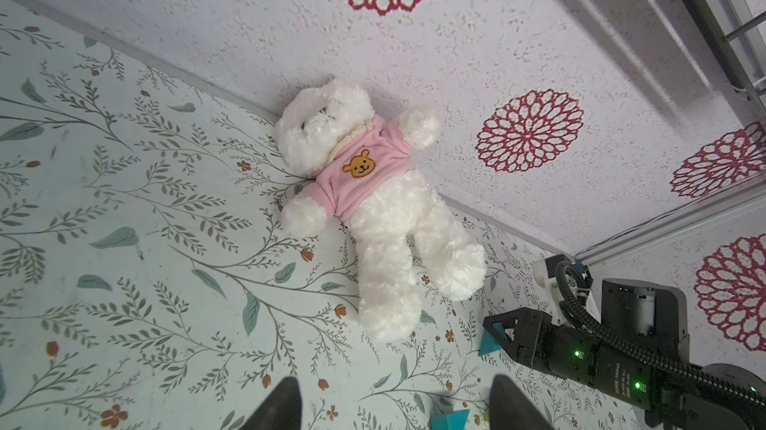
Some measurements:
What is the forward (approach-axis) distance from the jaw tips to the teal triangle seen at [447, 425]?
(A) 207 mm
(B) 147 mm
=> (B)
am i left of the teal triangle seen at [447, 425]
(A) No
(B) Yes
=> (B)
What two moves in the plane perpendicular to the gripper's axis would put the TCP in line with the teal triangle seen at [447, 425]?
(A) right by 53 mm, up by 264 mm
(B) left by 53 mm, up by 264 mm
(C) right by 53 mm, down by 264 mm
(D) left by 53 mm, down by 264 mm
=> (C)
